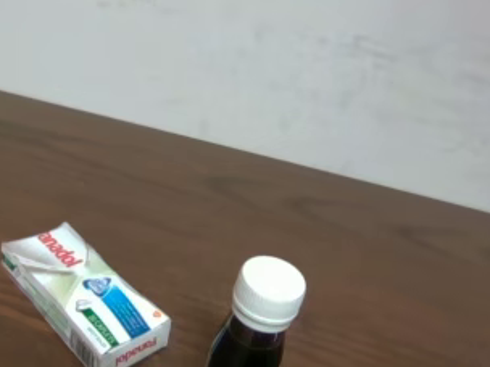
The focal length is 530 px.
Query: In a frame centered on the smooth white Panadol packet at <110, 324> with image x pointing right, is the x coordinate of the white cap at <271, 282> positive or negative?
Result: Positive
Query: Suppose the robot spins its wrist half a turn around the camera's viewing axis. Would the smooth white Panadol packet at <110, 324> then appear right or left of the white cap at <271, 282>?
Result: Right
